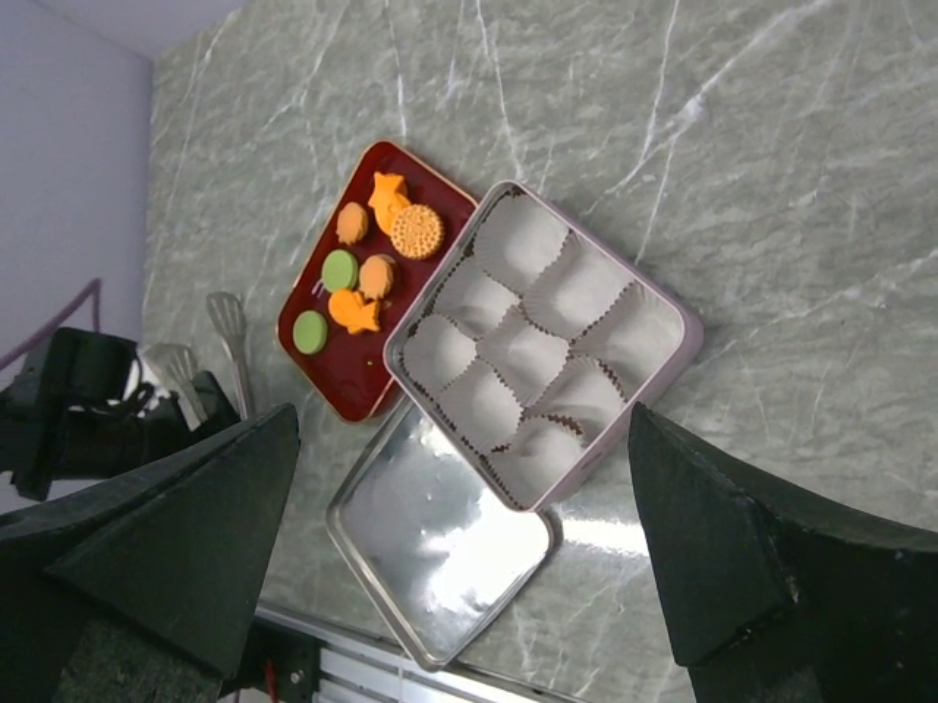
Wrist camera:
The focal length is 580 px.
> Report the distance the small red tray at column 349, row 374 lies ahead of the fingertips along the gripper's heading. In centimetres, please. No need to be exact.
Still 26 cm.
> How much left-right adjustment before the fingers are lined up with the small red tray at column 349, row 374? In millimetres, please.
Approximately 125 mm left.
